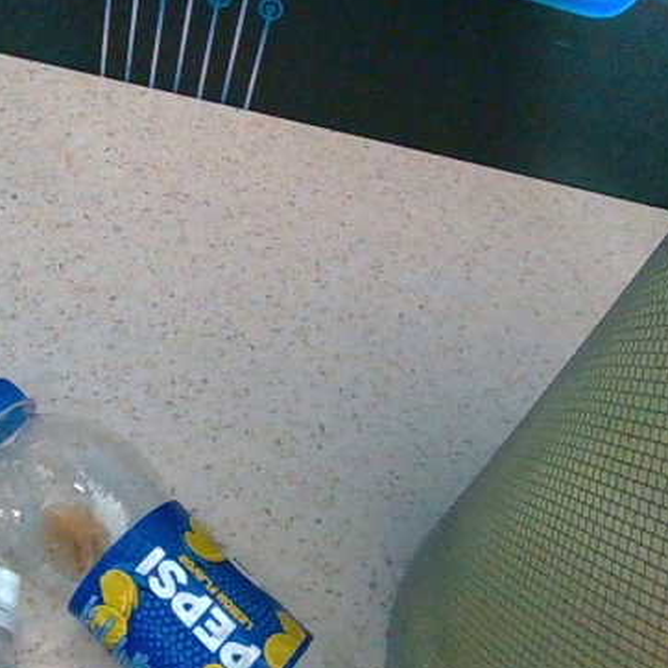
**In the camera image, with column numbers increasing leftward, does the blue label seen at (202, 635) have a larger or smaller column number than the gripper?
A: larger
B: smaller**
A

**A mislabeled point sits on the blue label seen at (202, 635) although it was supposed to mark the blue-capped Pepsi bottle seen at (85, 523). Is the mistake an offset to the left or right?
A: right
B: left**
A

